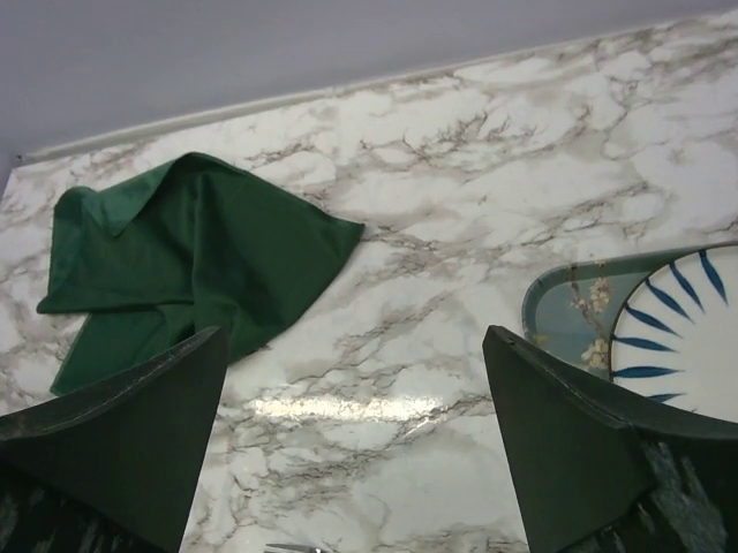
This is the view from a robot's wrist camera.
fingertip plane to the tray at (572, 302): 0.16 metres
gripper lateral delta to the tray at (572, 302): 0.18 metres right
